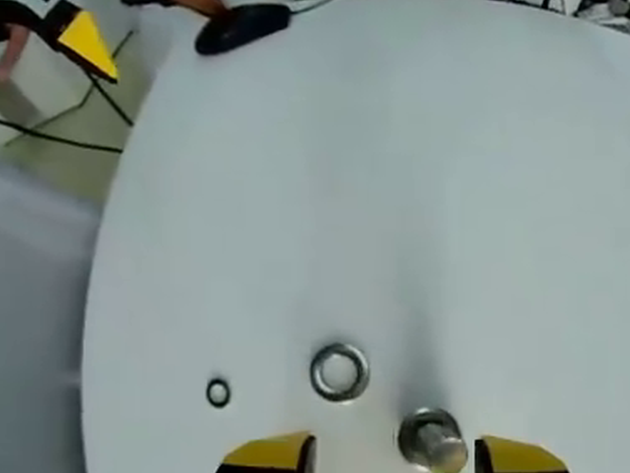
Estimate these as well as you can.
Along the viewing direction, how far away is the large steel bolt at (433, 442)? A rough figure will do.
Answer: 125 millimetres
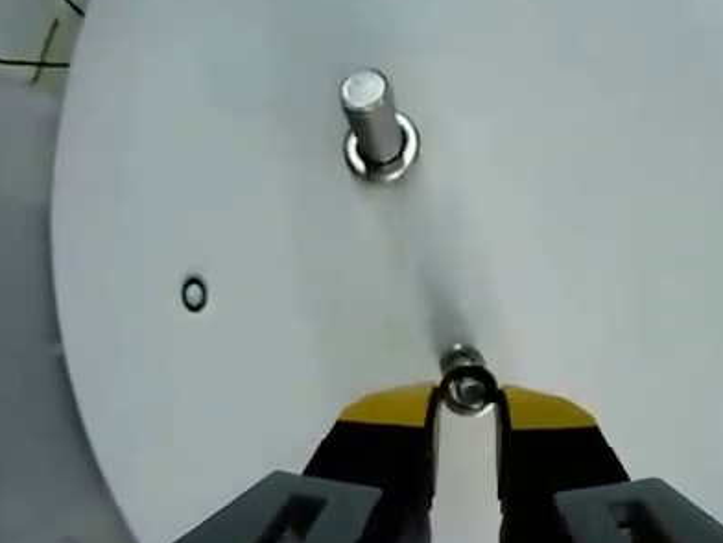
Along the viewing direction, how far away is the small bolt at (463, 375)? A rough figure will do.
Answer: 122 millimetres
